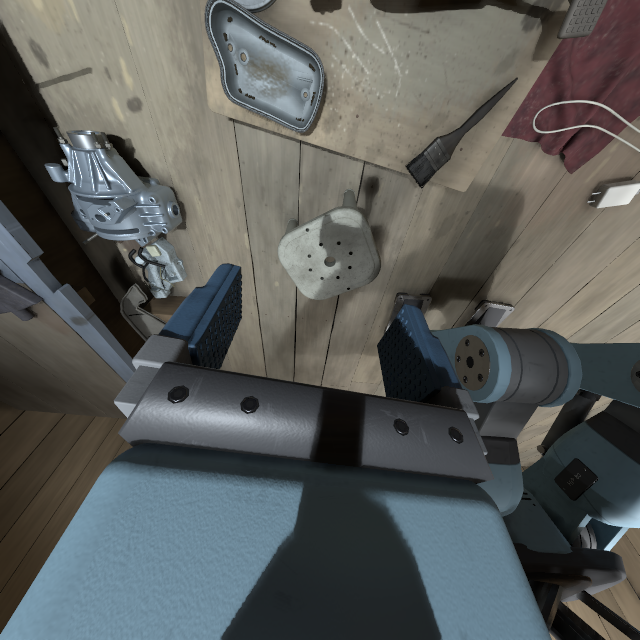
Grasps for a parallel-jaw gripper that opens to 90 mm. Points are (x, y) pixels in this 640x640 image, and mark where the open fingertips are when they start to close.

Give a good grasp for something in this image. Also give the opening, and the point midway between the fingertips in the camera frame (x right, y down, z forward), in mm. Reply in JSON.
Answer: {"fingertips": [[437, 130], [452, 162]], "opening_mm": 71, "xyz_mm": [250, -346, 450]}

